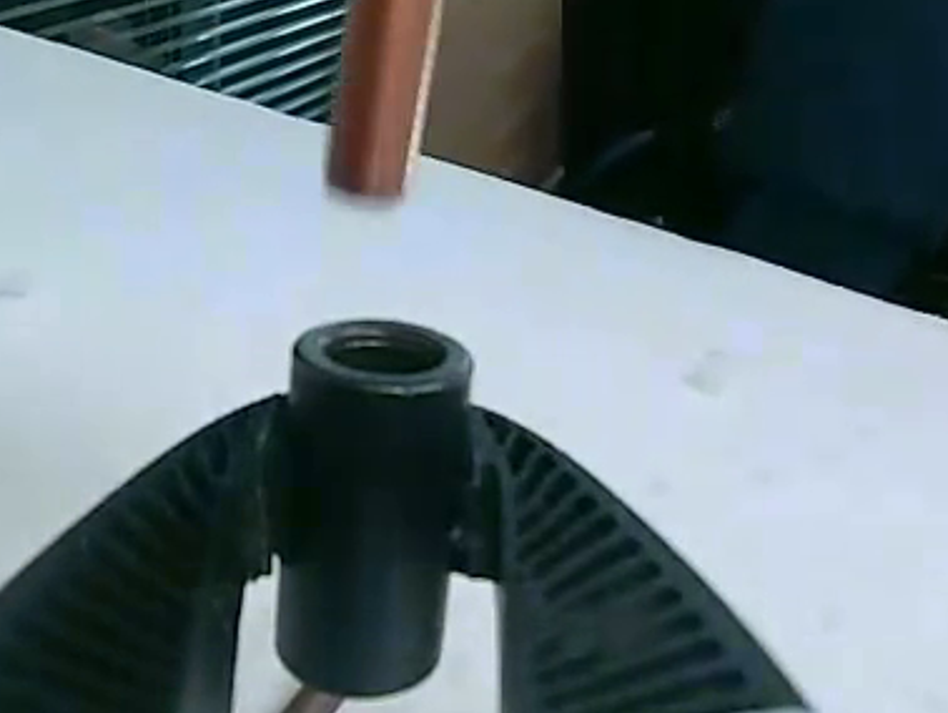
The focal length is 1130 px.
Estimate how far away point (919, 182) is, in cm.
57.2
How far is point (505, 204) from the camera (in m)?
0.541
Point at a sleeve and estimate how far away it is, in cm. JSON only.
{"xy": [369, 500], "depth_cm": 11.6}
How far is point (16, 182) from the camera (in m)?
0.520
